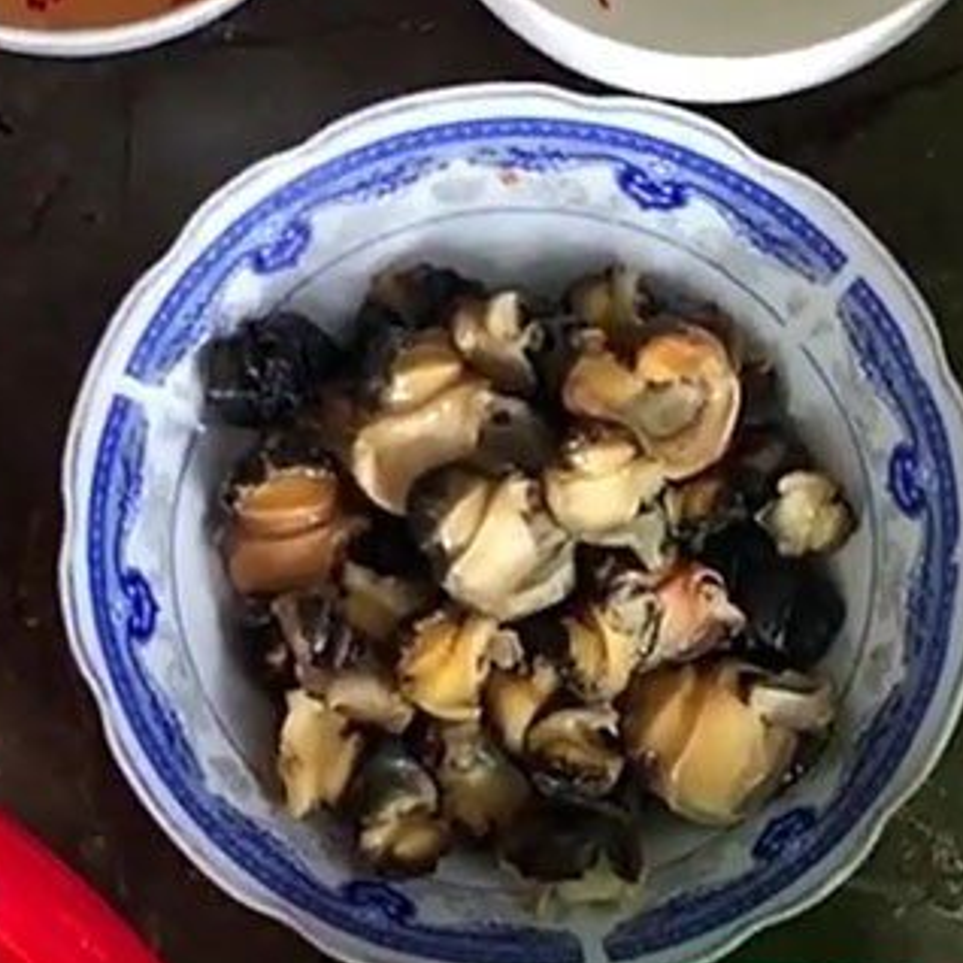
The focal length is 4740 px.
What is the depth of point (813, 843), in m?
0.870
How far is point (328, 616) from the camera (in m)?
0.870
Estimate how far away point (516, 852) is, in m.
0.876
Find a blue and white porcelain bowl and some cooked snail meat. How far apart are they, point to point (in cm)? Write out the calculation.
Blue and white porcelain bowl: at (525, 234), depth: about 89.7 cm
Cooked snail meat: at (719, 737), depth: about 86.2 cm
Offset in the image plane: about 10.1 cm
Depth offset = 89.7 - 86.2 = 3.5 cm
Total distance = sqrt(offset in the image plane^2 + depth offset^2) = sqrt(10.1^2 + 3.5^2) = 10.7 cm
